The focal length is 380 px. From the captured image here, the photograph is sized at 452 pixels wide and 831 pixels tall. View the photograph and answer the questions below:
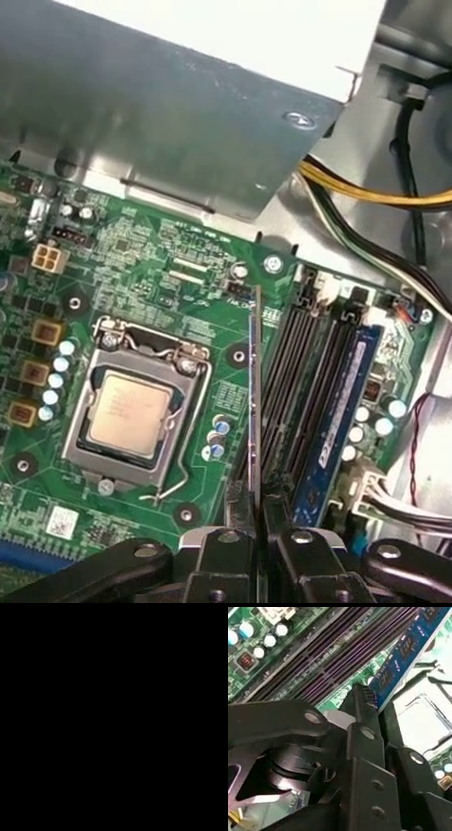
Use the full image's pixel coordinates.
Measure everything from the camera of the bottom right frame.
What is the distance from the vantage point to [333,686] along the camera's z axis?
215 millimetres

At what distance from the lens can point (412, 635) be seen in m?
0.159

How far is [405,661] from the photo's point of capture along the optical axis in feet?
0.519

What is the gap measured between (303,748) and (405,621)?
0.375 feet

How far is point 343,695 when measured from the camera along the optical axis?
0.223 m

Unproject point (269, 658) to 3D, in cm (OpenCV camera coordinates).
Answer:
(-3.9, -3.4, 21.0)

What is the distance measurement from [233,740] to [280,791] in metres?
0.030

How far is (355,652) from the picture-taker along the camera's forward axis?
8.15 inches

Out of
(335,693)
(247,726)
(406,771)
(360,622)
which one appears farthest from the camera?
(335,693)

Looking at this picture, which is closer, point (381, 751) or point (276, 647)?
point (381, 751)

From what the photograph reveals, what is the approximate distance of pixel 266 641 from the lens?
7.80 inches

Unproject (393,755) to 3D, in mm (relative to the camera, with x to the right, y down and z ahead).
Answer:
(19, 13, 132)

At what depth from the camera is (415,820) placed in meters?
0.101

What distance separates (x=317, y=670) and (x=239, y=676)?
0.046 meters

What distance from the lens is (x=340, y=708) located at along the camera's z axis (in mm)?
161

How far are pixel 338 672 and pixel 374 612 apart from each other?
3.8 centimetres

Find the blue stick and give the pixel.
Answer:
(419, 625)

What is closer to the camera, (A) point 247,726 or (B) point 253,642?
(A) point 247,726
